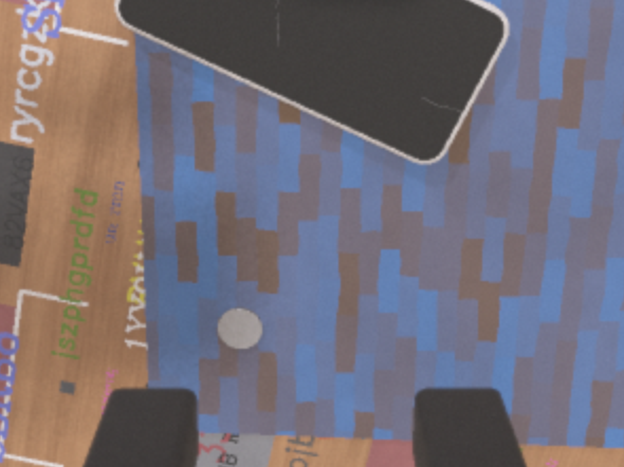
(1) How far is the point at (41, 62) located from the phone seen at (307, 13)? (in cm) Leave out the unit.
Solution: 11.6
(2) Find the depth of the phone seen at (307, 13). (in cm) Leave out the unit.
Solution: 36.7
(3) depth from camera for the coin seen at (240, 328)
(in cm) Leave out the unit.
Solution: 42.9
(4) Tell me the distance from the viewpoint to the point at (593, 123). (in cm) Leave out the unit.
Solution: 38.7
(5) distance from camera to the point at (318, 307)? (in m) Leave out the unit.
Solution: 0.425
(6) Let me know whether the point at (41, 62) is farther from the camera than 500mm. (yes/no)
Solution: no
